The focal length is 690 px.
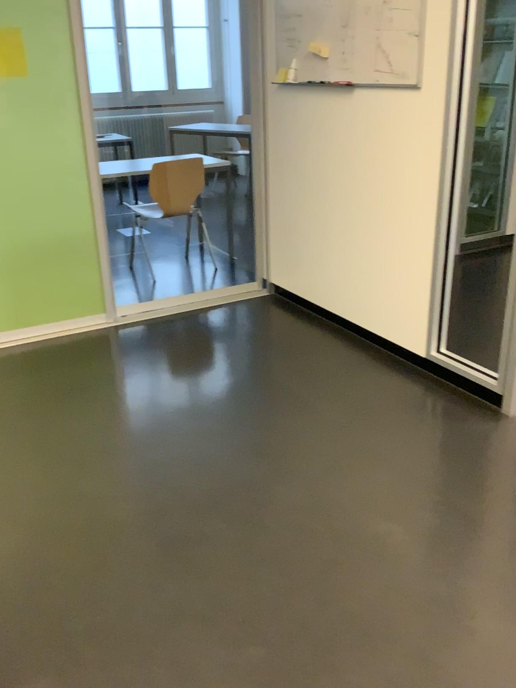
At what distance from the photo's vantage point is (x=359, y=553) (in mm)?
2134

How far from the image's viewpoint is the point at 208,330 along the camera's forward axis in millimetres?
3922

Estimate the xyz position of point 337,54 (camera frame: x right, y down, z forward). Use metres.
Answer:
(0.39, -1.43, 3.38)

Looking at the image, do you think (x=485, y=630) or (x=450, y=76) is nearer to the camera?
(x=485, y=630)

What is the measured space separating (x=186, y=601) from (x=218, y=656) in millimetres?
222

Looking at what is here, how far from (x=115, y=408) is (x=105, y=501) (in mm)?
713

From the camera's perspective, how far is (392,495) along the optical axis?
241cm

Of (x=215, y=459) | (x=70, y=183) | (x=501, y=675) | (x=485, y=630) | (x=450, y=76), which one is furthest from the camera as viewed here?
(x=70, y=183)

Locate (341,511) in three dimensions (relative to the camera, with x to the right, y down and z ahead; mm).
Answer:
(281, 567, 2333)

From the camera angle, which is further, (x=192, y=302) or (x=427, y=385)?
(x=192, y=302)

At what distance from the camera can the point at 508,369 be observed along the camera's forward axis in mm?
2811

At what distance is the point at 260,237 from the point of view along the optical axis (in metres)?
4.40

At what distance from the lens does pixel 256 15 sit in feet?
12.8

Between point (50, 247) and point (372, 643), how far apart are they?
9.19ft

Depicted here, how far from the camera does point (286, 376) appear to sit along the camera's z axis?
3.34 metres

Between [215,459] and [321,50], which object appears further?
[321,50]

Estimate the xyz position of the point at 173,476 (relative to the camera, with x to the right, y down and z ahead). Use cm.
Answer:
(-32, 49, 257)

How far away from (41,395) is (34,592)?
4.37 feet

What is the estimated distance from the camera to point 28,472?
259cm

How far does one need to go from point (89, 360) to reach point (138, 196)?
1825 mm

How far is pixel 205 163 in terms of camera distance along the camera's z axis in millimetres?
4873

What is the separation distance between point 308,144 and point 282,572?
253 cm

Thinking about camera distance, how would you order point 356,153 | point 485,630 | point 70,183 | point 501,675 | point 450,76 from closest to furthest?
1. point 501,675
2. point 485,630
3. point 450,76
4. point 356,153
5. point 70,183
